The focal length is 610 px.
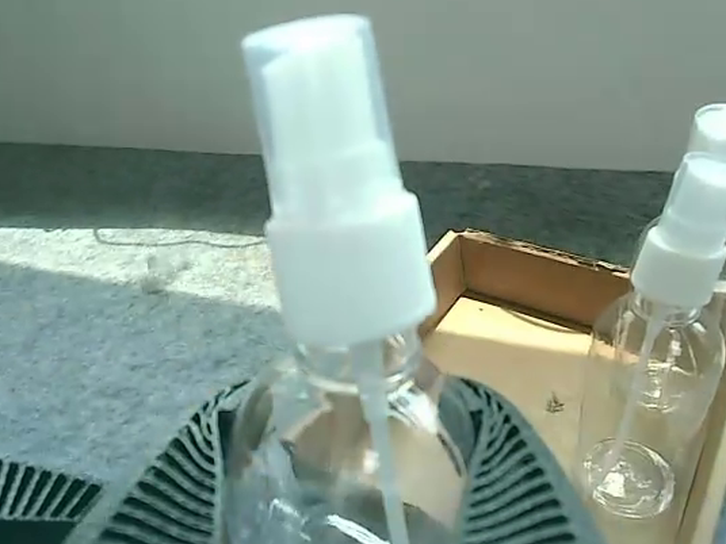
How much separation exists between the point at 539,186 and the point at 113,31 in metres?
0.36

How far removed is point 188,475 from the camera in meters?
0.09

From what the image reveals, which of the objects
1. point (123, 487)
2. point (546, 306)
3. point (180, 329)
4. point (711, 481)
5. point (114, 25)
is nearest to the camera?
point (123, 487)

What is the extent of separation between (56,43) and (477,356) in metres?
0.45

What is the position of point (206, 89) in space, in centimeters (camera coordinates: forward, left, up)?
(50.6, 12.9, 15.0)

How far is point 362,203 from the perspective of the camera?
3.49 inches

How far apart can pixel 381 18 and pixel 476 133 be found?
0.10m

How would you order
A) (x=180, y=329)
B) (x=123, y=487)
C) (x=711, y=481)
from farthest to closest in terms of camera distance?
(x=180, y=329) > (x=711, y=481) > (x=123, y=487)

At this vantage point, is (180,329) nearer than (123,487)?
No

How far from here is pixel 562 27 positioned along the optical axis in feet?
1.26

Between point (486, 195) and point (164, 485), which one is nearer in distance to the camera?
point (164, 485)

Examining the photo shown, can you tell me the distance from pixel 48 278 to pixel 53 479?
0.34 metres

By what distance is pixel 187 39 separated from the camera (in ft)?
1.58

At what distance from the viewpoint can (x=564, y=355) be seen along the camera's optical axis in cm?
30.6

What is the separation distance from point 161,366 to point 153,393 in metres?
0.02

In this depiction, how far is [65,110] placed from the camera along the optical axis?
22.59 inches

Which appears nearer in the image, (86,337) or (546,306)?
(546,306)

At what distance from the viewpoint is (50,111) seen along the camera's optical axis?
0.58 m

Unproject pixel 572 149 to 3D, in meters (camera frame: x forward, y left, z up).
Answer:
(0.435, -0.150, 0.088)

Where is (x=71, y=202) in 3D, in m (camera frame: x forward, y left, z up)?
(0.509, 0.240, 0.057)

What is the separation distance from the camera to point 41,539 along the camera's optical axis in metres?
0.12

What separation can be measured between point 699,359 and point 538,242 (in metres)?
0.19

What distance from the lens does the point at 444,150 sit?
0.47 meters
